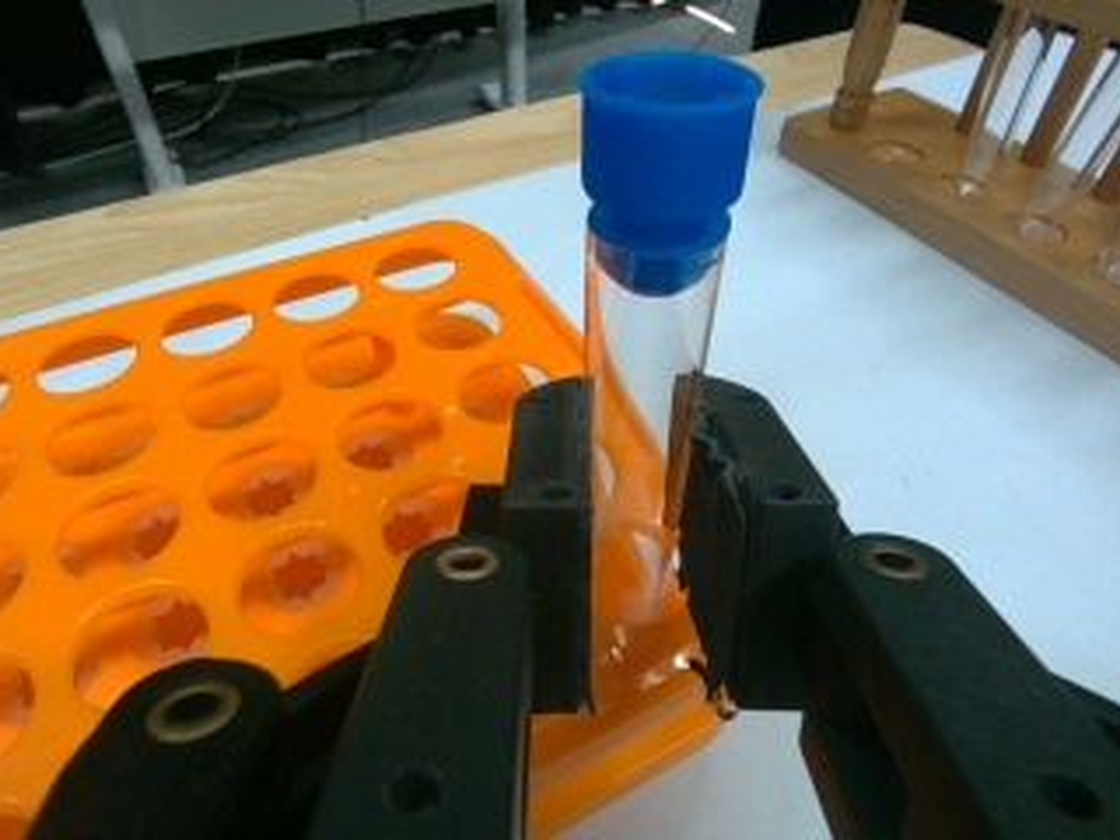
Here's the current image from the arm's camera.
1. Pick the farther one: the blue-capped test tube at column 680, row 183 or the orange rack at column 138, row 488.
the orange rack
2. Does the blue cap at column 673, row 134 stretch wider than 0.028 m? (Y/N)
N
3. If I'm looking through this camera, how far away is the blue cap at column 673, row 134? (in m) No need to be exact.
0.05 m
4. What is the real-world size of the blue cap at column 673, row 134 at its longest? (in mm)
19 mm
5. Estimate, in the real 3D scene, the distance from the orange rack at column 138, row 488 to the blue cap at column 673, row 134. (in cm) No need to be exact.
11 cm
